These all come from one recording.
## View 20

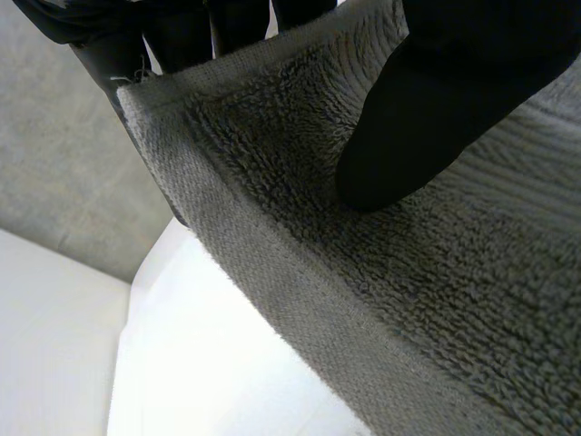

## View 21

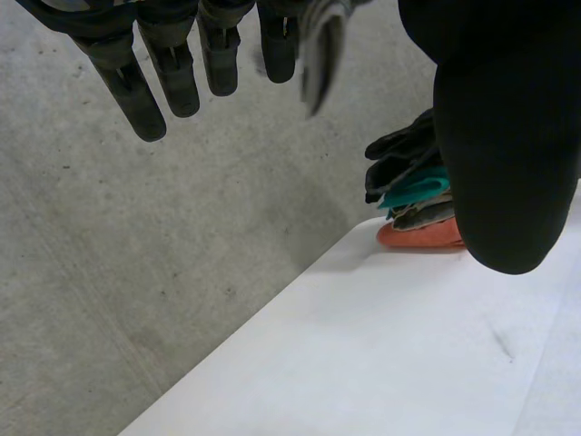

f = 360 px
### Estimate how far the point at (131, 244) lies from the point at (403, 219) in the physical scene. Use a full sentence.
The estimated distance from the point at (131, 244) to the point at (403, 219) is 49.6 cm.

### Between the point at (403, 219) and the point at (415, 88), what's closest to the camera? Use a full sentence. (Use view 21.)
Comparing the point at (403, 219) with the point at (415, 88), the nearer to the camera is the point at (403, 219).

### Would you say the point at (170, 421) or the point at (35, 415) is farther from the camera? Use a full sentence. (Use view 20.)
Given the point at (170, 421) and the point at (35, 415), the farther one from the lens is the point at (35, 415).

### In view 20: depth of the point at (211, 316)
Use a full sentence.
The image puts the point at (211, 316) at a depth of 35.1 cm.

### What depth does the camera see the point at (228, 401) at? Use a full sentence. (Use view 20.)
The point at (228, 401) has a depth from the camera of 26.8 cm.

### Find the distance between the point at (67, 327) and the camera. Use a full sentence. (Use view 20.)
Looking through the camera, the point at (67, 327) is about 48.2 cm away.

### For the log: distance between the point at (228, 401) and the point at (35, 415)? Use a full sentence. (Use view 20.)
Between the point at (228, 401) and the point at (35, 415), the distance is 23.7 cm.

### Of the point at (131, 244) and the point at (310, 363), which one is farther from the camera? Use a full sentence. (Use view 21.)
Looking at the point at (310, 363) and the point at (131, 244), the one further back is the point at (131, 244).

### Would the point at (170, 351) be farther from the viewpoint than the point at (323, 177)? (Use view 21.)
No.

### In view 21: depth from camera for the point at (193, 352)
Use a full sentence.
The depth of the point at (193, 352) is 68.1 cm.

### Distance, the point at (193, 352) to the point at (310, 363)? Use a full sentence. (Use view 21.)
distance from the point at (193, 352) to the point at (310, 363) is roughly 28.6 cm

